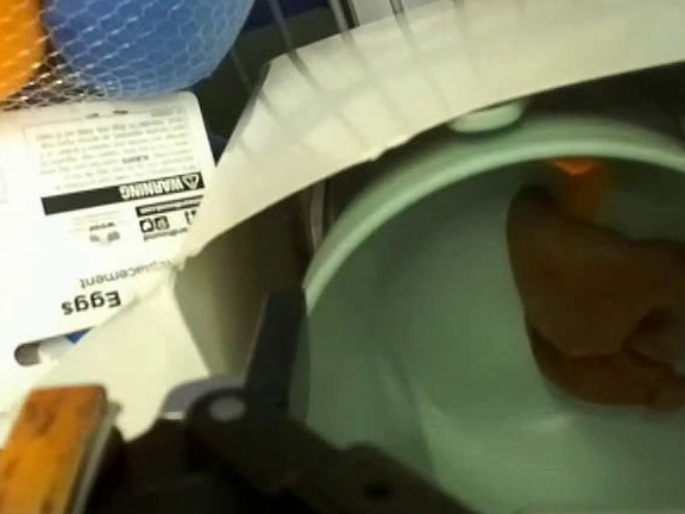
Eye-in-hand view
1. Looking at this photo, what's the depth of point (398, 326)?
about 23.8 cm
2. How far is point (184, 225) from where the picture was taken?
about 24.9 cm
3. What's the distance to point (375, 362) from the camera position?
about 23.6 cm
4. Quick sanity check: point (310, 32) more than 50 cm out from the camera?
no
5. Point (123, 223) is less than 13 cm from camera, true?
no
